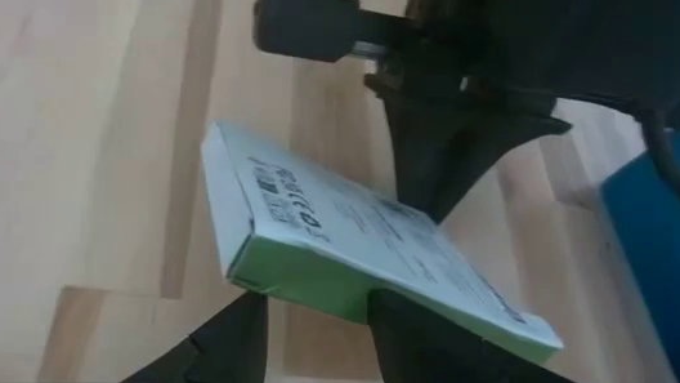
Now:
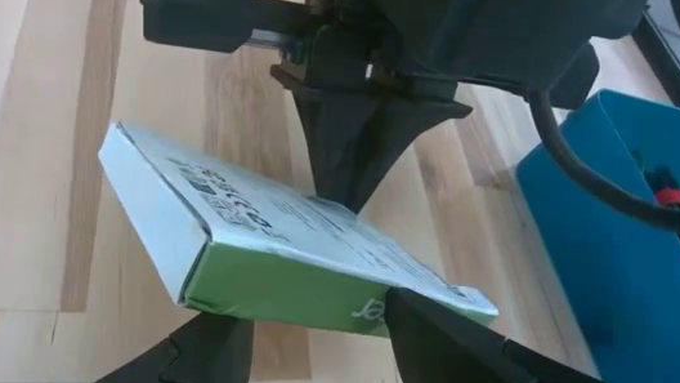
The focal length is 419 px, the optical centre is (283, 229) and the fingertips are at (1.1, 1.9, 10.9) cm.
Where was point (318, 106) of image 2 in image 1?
[410, 115]
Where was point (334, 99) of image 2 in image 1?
[427, 109]
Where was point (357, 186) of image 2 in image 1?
[440, 195]
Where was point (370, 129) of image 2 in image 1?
[460, 140]
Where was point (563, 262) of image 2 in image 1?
[651, 290]
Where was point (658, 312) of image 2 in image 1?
out of view
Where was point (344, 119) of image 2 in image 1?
[435, 128]
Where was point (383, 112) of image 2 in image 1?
[475, 124]
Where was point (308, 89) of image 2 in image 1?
[402, 98]
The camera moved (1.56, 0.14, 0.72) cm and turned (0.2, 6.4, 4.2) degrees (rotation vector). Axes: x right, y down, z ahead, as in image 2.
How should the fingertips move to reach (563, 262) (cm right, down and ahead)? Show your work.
Match in image 1: (651, 290)
Lens distortion: small, but there's too little parallax to triangulate reliably
Estimated depth ≈ 25.2 cm
Right of the camera ≈ 17.1 cm
Down from the camera ≈ 2.0 cm
From the fingertips = (right, down, depth) − fingertips = (17.1, 2.0, 25.2) − (1.1, 1.9, 10.9) = (16.0, 0.1, 14.3) cm
Between the fingers? no
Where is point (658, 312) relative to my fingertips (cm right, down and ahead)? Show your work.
Match in image 1: out of view, so can't triangulate
Estimated depth ≈ 21.3 cm
Right of the camera ≈ 19.4 cm
Down from the camera ≈ 4.3 cm
From the fingertips = (right, down, depth) − fingertips = (19.4, 4.3, 21.3) − (1.1, 1.9, 10.9) = (18.3, 2.4, 10.4) cm
Between the fingers? no
